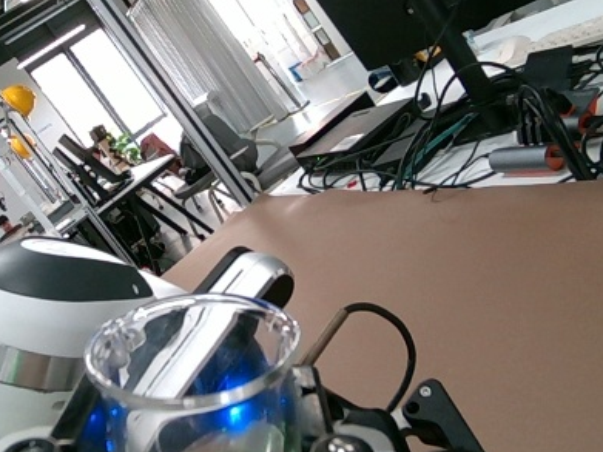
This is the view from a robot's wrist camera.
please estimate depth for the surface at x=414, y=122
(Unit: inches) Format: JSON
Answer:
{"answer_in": 43.6}
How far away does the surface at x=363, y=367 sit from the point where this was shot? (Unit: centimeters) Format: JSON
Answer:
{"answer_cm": 60.3}
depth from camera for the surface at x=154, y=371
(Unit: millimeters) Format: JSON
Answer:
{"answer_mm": 164}
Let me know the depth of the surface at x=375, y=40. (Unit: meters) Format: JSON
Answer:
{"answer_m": 1.064}
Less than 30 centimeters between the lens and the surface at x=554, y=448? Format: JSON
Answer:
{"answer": false}
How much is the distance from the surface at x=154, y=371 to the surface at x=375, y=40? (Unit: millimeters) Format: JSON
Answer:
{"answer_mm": 989}
